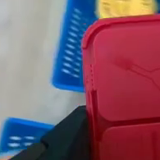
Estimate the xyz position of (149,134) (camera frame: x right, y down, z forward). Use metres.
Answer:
(0.024, 0.019, 0.091)

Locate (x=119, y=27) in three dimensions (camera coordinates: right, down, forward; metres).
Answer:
(0.014, -0.019, 0.095)

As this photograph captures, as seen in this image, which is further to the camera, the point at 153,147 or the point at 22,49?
the point at 22,49

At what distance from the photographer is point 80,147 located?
0.080 meters

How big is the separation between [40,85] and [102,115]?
25.3 centimetres

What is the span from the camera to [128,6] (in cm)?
21.4

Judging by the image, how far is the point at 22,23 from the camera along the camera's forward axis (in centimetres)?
36.3

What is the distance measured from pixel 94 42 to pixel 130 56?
0.014 metres

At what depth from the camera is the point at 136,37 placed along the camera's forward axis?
94 millimetres

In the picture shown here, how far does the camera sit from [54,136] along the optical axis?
8.1 centimetres

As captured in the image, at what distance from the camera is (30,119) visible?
0.337 m

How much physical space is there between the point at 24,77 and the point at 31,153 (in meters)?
0.283

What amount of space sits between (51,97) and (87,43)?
24.3 cm

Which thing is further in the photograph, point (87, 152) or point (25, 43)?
point (25, 43)

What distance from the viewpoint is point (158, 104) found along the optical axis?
91 millimetres

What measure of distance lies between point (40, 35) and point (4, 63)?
58 millimetres

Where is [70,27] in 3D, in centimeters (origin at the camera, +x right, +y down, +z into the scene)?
(-0.9, -5.7, 29.3)

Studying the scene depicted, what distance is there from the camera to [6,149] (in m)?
0.277

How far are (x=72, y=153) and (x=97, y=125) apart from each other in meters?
0.023

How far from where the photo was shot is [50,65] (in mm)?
343
